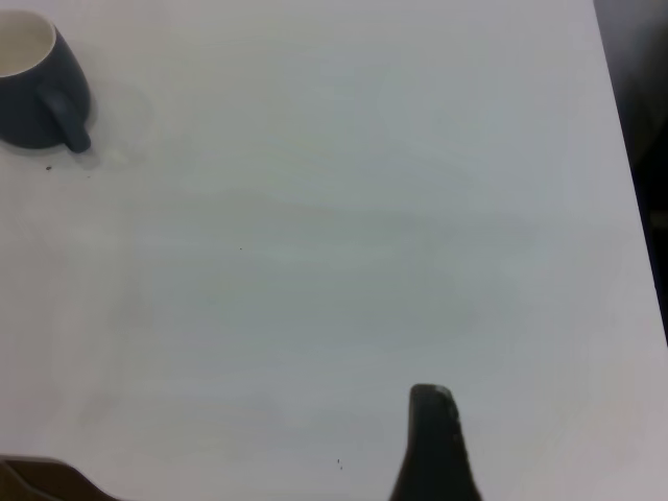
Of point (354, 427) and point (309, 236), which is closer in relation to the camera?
point (354, 427)

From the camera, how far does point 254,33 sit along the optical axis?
0.64 meters

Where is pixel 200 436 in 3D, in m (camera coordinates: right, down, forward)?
(-0.090, 0.127, 0.449)

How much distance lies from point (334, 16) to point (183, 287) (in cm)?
33.5

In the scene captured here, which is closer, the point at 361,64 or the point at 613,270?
the point at 613,270

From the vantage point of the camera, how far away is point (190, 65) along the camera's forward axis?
24.35 inches

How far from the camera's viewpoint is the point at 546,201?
55.3cm

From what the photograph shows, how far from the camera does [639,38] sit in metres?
0.82

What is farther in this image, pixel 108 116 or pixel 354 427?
pixel 108 116

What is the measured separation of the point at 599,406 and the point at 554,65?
34.1cm

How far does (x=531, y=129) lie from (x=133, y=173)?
36.3 cm

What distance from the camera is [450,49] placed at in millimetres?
638

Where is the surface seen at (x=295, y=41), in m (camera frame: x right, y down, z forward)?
(-0.032, -0.215, 0.638)

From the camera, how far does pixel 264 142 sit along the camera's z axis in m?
0.58

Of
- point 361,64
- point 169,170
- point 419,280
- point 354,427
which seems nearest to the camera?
point 354,427

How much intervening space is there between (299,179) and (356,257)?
0.09 meters

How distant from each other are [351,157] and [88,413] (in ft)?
0.99

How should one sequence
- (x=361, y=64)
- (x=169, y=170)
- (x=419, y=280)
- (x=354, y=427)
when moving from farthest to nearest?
(x=361, y=64), (x=169, y=170), (x=419, y=280), (x=354, y=427)

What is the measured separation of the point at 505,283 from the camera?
51.4cm

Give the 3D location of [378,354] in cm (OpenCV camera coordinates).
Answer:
(3.8, 7.5, 48.2)

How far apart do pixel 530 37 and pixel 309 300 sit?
0.37 m

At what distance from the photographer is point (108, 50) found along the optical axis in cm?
62.4

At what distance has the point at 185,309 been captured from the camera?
0.49 metres
